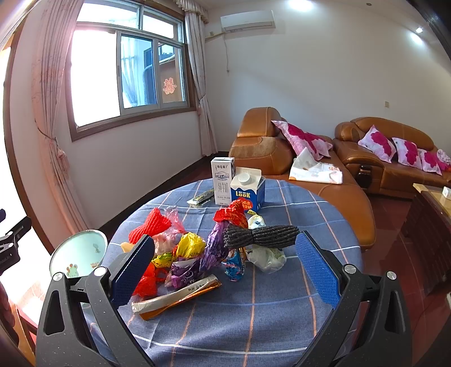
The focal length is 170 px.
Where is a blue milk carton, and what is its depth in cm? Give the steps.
Position in the image: (248, 182)
Edge pixels: (246, 211), (248, 168)
Apparent size = √((248 − 246)² + (211 − 168)²) = 43 px
Real size ≈ 11.1 cm
Depth = focal length × real size ÷ apparent size = 170 × 11.1 ÷ 43 = 43.9 cm
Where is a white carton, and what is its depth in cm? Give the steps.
Position in the image: (223, 167)
Edge pixels: (213, 182), (231, 180)
Apparent size = √((231 − 213)² + (182 − 180)²) = 18 px
Real size ≈ 5.1 cm
Depth = focal length × real size ÷ apparent size = 170 × 5.1 ÷ 18 = 48.2 cm
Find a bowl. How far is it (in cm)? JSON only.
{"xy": [80, 254], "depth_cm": 39.1}
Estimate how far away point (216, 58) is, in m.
2.251
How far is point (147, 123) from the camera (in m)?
1.632
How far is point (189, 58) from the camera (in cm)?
202.9
